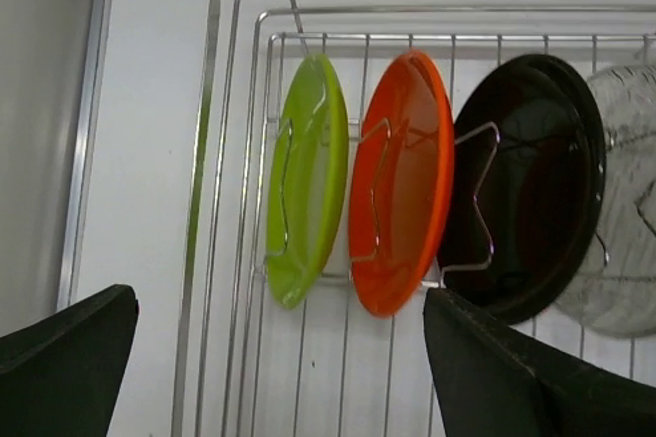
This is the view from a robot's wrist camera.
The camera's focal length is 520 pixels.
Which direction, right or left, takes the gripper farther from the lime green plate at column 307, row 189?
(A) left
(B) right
(A) left
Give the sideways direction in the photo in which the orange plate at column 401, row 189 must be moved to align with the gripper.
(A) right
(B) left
(B) left
